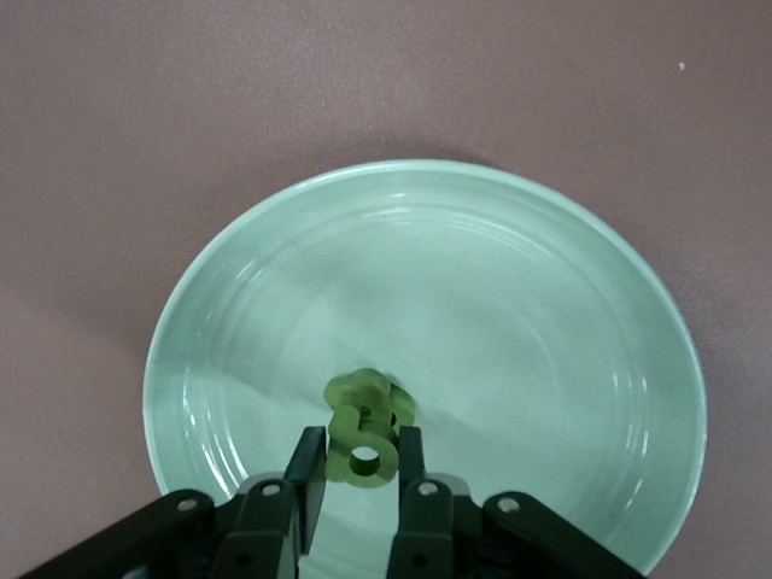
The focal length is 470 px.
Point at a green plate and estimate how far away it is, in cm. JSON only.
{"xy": [456, 278], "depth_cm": 17.4}
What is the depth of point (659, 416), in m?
0.167
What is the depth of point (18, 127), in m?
0.176
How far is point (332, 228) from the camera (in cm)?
16.8
